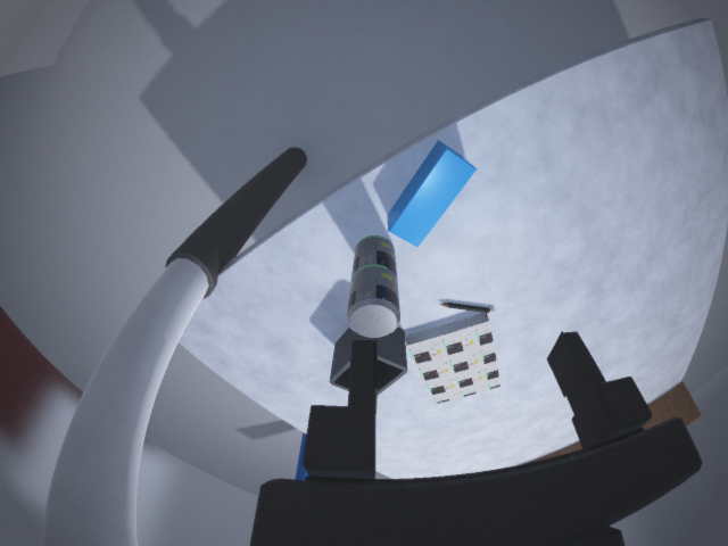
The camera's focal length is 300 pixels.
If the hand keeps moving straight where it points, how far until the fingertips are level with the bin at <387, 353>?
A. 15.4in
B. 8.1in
B. 8.1in
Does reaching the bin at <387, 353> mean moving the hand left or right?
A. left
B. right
A. left
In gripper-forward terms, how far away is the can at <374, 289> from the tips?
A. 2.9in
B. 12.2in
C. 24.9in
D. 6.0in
D. 6.0in
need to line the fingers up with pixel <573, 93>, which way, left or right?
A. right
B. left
A. right
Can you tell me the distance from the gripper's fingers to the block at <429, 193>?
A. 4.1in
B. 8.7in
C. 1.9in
B. 8.7in
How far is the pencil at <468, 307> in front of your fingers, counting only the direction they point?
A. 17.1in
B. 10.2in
B. 10.2in
